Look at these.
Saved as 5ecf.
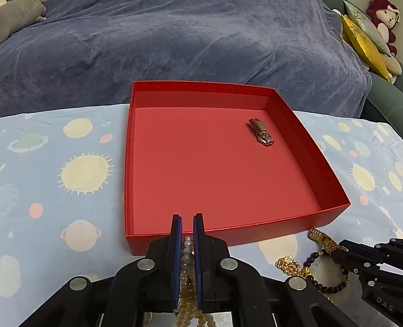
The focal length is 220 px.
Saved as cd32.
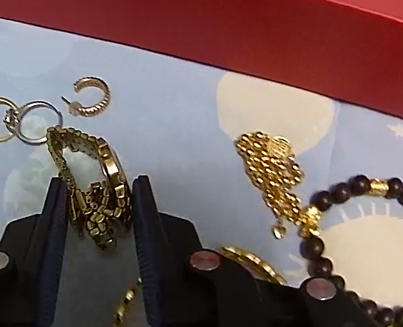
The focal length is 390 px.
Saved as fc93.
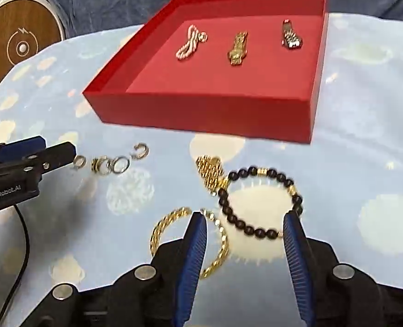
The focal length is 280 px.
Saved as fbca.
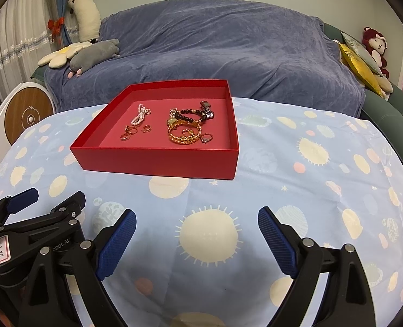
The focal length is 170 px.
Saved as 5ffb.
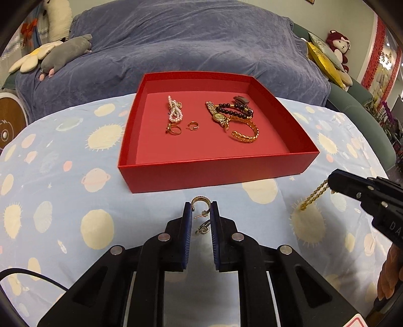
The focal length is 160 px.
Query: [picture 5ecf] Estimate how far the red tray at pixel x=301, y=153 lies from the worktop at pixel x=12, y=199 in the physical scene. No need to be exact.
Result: 396 millimeters.
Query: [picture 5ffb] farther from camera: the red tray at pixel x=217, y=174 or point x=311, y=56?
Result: Point x=311, y=56.
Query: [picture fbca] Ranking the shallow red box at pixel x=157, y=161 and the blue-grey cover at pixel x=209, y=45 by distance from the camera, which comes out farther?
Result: The blue-grey cover.
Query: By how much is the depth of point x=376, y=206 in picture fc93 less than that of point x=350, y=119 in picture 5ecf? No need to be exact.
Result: 301 millimeters.
